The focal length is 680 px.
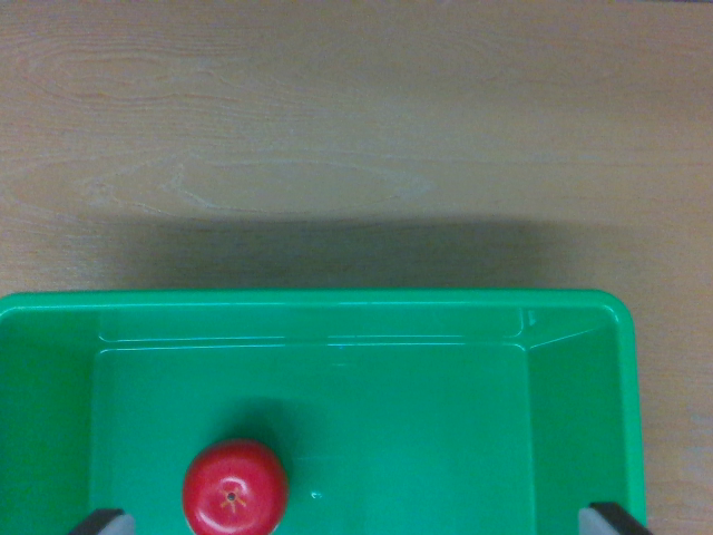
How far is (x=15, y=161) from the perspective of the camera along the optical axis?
1.803 feet

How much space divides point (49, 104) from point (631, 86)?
487 mm

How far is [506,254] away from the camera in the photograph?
568 millimetres

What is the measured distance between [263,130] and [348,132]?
70 mm

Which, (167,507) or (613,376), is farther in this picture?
(613,376)

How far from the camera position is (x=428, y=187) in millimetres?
569

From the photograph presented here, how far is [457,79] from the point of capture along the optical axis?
22.92 inches

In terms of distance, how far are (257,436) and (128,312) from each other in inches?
6.33

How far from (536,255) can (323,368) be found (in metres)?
0.200

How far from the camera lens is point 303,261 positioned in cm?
55.6

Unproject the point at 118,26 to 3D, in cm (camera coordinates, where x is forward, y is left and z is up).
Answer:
(56.8, 20.0, 20.6)

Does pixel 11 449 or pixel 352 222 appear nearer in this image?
pixel 11 449

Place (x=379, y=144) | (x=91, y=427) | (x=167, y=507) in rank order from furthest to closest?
(x=379, y=144) > (x=91, y=427) > (x=167, y=507)

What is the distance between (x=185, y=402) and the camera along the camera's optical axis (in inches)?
21.11

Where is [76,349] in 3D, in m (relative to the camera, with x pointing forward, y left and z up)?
(0.507, 0.211, -0.055)

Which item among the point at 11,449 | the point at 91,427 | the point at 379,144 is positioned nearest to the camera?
the point at 11,449

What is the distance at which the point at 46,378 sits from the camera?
469 millimetres

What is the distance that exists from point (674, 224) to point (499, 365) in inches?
7.60

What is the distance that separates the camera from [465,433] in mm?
548

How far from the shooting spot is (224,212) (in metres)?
0.556

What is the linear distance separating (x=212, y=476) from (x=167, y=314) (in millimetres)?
116

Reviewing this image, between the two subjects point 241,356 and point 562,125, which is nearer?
point 241,356

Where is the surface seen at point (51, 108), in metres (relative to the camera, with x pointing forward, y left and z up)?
(0.556, 0.250, 0.135)
